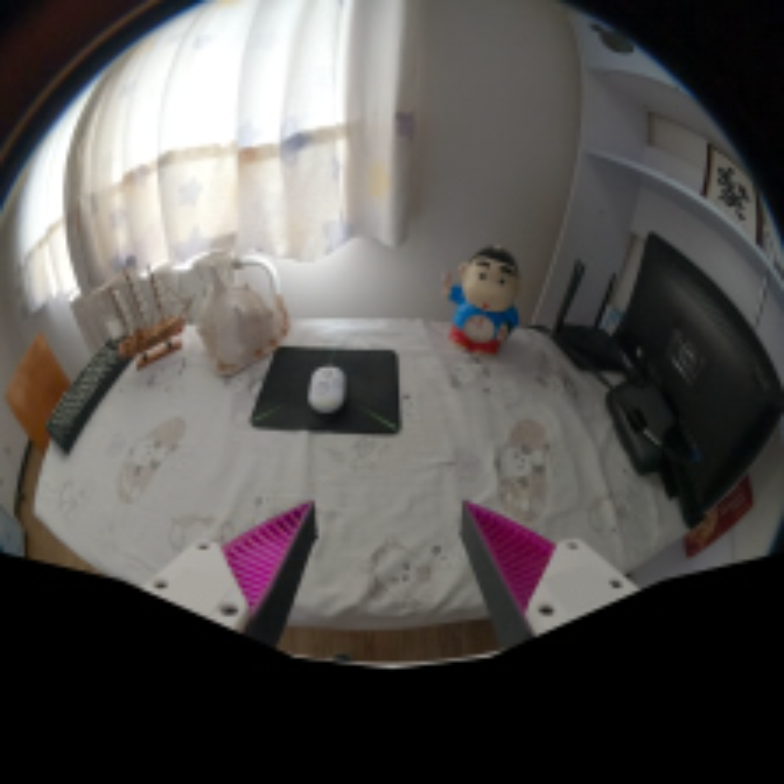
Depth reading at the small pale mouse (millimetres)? 496 mm
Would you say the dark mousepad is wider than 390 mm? no
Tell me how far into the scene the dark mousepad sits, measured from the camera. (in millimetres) 520 mm
